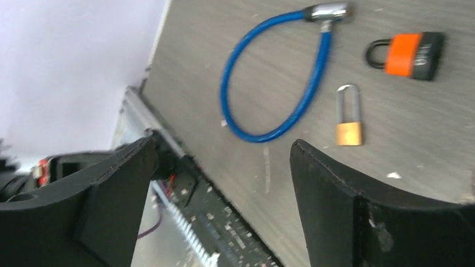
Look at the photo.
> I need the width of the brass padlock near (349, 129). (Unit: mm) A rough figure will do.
Roughly 25 millimeters.
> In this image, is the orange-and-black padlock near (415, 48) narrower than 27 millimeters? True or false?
False.
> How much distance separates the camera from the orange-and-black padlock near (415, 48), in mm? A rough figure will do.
Roughly 278 millimeters.
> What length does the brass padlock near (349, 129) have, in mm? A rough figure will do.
Roughly 74 millimeters.
